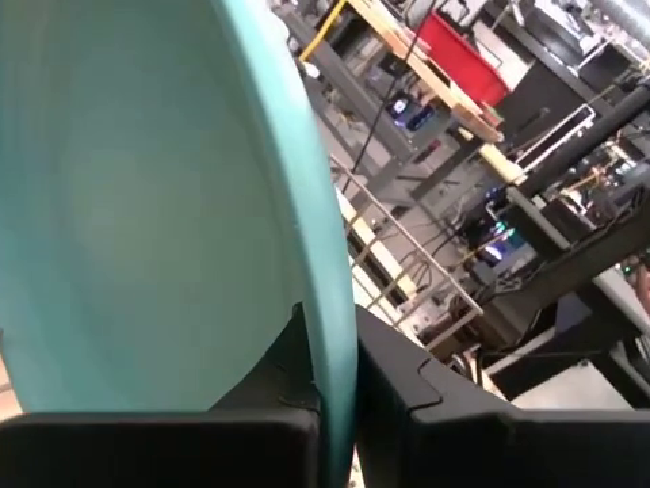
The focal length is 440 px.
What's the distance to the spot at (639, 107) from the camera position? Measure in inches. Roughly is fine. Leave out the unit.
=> 42
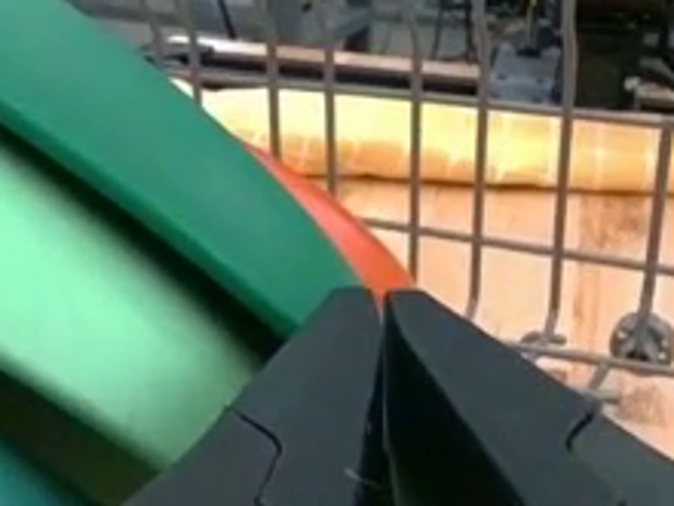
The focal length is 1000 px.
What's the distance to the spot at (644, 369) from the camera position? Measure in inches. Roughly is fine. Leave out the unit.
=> 17
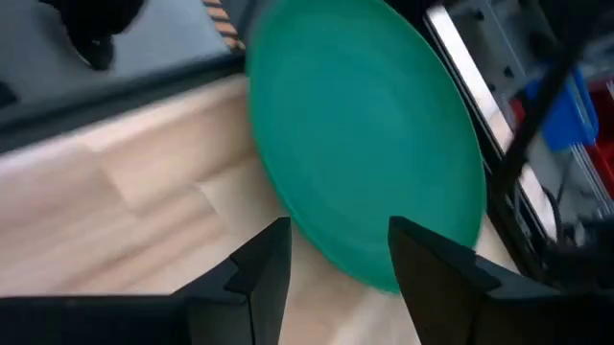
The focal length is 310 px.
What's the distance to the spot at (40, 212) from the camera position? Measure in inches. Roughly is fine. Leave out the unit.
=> 5
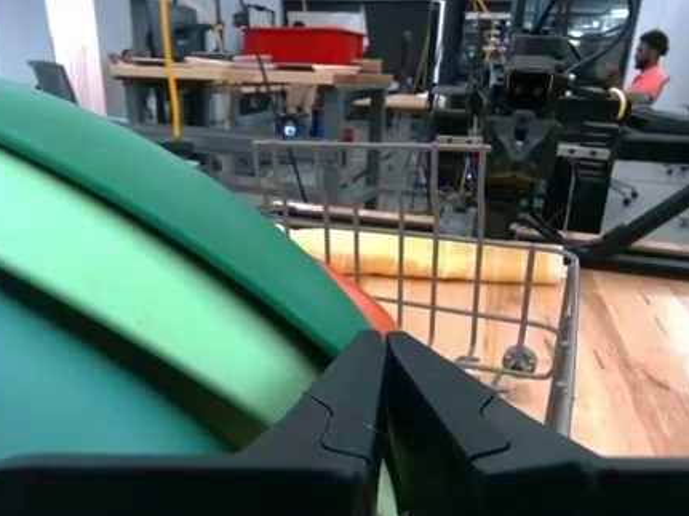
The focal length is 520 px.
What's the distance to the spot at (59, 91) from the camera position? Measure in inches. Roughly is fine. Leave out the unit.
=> 124
